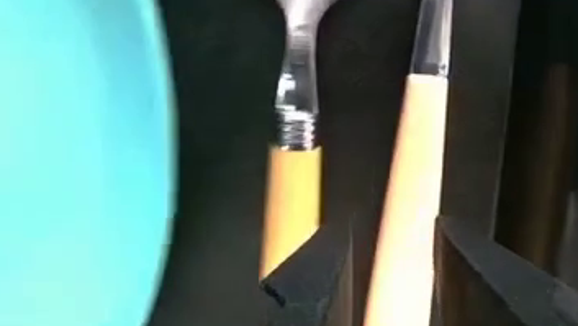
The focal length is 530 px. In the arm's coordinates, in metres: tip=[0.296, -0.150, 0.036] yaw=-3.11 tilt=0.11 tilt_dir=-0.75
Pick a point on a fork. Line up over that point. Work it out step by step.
Fork: pixel (406, 179)
Going straight down, the gripper lands at: (396, 179)
Offset right in the image ≈ 0.003 m
Offset up in the image ≈ 0.001 m
Image right, in the arm's axes = (cos(yaw), sin(yaw)) = (cos(-3.11), sin(-3.11)) = (-1.000, -0.032)
Image up, in the arm's axes = (-sin(yaw), cos(yaw)) = (0.032, -1.000)
Move = offset right × image right + offset up × image up = 0.003 × (-1.000, -0.032) + 0.001 × (0.032, -1.000) = (-0.003, -0.001) m
Target = tip + move = (0.296, -0.150) + (-0.003, -0.001) = (0.293, -0.151) m
Distance to move = √((-0.003)² + (-0.001)²) = 0.003 m
Lined up before the move (within 0.02 m)? 0.003 < 0.02, so yes
